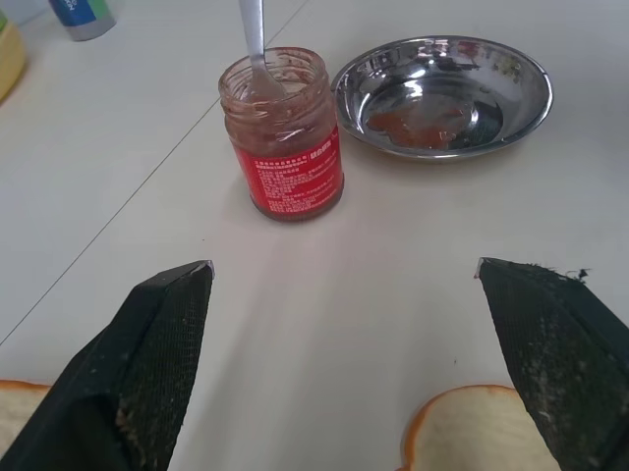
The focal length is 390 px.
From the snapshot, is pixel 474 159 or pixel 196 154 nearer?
pixel 474 159

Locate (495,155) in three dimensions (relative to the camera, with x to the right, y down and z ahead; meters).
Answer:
(0.115, -0.053, 0.242)

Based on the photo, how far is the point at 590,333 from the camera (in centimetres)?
6.2

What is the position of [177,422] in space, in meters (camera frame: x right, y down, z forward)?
(-0.026, 0.036, 0.075)

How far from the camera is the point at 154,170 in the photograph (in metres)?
0.283

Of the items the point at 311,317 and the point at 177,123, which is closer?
the point at 311,317

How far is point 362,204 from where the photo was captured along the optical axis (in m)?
0.234

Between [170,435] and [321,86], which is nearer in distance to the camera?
[170,435]

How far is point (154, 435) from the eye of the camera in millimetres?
66

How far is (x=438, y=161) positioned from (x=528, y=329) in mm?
168

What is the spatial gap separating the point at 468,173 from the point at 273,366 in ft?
0.526

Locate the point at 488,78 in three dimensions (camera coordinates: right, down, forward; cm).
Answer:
(12.6, -11.6, 27.4)

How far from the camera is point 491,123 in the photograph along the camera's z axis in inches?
10.12

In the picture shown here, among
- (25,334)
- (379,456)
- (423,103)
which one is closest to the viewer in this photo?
(379,456)

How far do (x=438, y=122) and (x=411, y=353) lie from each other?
0.168 m

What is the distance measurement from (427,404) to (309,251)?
9.9 cm

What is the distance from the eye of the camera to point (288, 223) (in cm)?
23.4

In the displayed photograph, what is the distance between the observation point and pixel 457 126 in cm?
26.2

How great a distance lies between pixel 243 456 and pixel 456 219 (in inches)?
6.23

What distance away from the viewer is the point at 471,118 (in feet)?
0.867

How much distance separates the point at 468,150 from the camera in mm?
223

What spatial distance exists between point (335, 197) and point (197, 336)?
154 millimetres

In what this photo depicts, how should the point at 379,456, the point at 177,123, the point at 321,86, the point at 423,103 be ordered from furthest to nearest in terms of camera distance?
the point at 177,123, the point at 423,103, the point at 321,86, the point at 379,456
